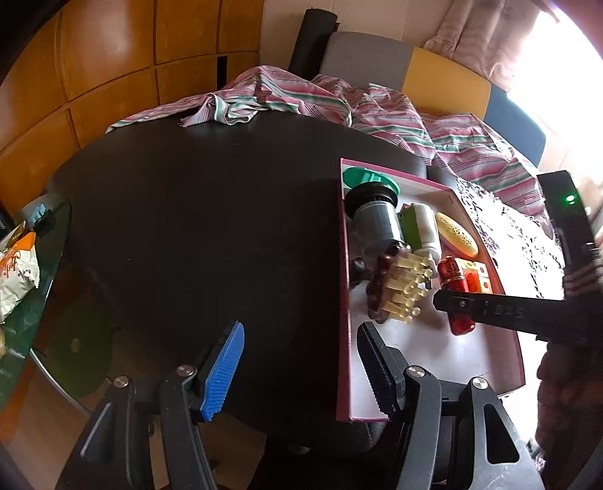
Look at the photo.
the spot at pixel <322, 85> observed depth: 76 cm
distance the spot at pixel <361, 305> to the spot at pixel <255, 67>: 77 cm
depth separation the spot at pixel <361, 305> to the spot at pixel <377, 133>: 35 cm
depth excess of the spot at pixel <255, 67> over the spot at pixel <122, 239>: 32 cm
closer one (the spot at pixel <314, 280>, the spot at pixel <150, 187>): The spot at pixel <314, 280>
estimated 3D distance, the spot at pixel <150, 187> to the spot at pixel <377, 133>: 56 cm
